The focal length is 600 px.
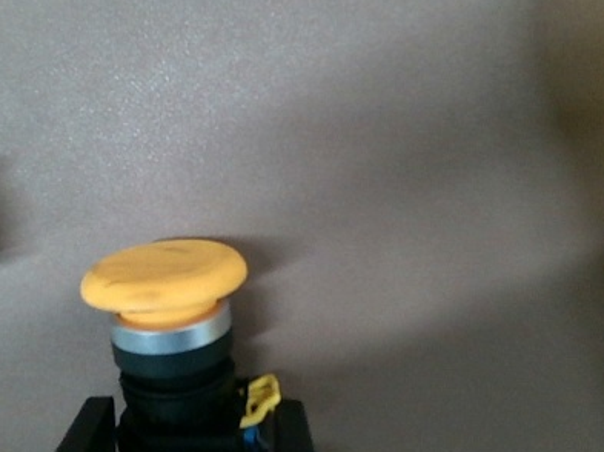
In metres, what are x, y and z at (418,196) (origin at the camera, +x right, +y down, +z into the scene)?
(0.028, -0.007, 0.149)

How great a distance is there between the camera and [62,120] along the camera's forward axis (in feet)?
0.505

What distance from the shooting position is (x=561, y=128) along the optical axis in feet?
0.464

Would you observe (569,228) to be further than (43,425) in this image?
No

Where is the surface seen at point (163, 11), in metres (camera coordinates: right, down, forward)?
(-0.035, -0.054, 0.146)

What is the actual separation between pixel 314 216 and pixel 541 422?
7.8 cm

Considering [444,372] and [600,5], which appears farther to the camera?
[444,372]

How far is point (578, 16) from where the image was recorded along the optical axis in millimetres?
136

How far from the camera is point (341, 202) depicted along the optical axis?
15.1 cm

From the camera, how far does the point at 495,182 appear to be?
0.146 m

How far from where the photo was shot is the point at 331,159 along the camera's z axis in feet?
0.490

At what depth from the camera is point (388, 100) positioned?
5.72 inches

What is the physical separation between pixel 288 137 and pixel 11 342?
0.102m

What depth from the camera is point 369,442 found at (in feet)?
0.537

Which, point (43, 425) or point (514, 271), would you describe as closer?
point (514, 271)

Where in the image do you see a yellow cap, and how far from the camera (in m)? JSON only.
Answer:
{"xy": [166, 280], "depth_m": 0.126}

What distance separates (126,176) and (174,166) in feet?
0.045

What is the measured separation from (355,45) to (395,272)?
0.187ft
